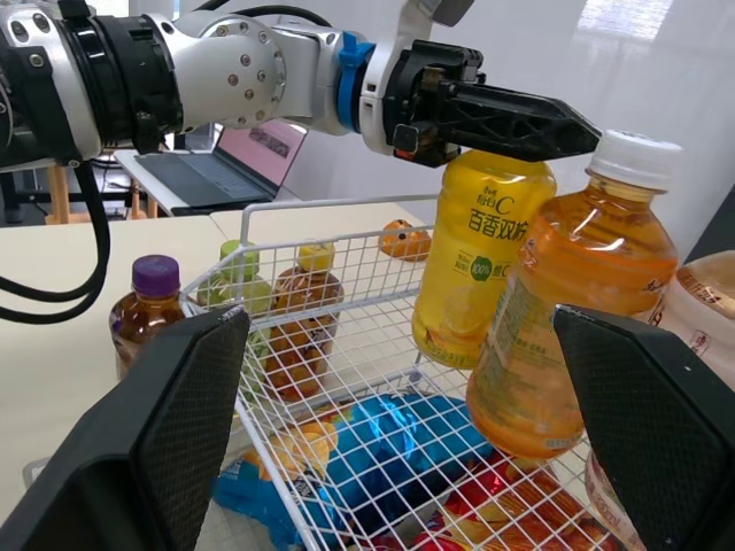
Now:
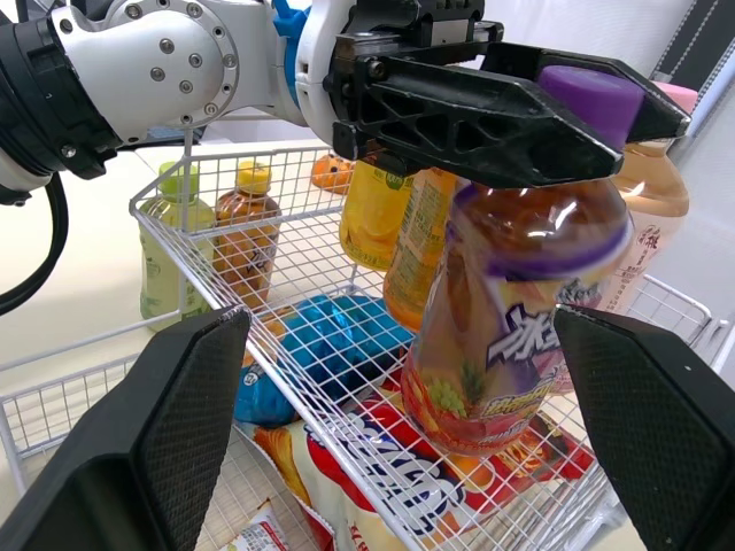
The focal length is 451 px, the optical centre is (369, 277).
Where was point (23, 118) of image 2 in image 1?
moved
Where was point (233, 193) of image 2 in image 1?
[293, 271]
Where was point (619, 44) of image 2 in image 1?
[717, 106]
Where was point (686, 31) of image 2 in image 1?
out of view
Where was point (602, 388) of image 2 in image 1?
on the gripper
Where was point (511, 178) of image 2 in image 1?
moved
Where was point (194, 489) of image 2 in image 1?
on the gripper
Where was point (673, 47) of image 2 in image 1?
out of view
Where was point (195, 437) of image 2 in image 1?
on the gripper
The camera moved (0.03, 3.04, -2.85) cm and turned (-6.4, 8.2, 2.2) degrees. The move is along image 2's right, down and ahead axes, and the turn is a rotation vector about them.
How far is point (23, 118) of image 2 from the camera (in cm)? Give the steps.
Same point in image 1: it moved, so can't triangulate
Depth ≈ 17.6 cm
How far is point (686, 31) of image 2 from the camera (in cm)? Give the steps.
Same point in image 1: out of view, so can't triangulate
Depth ≈ 59.0 cm
